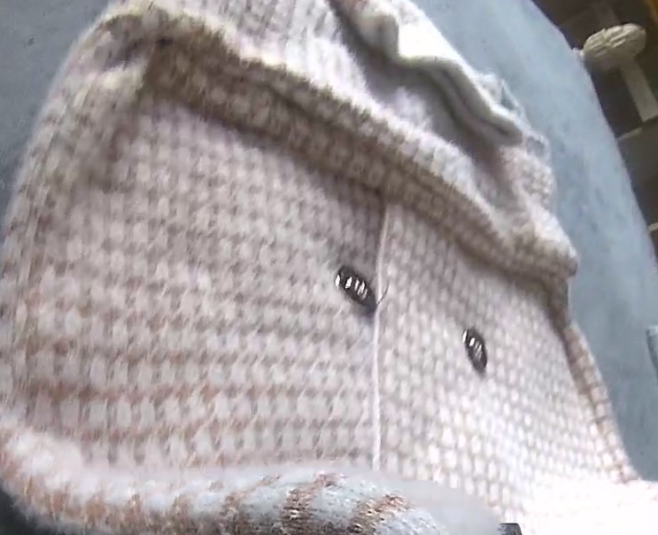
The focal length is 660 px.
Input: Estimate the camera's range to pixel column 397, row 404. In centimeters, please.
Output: approx. 32.8 cm
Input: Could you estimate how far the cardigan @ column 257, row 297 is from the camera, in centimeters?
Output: approx. 29.8 cm
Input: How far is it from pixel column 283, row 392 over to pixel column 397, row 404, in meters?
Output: approx. 0.071 m
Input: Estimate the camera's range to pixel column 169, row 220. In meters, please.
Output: approx. 0.280 m
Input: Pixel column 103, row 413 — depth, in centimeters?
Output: approx. 21.8 cm
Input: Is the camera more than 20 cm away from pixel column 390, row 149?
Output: yes
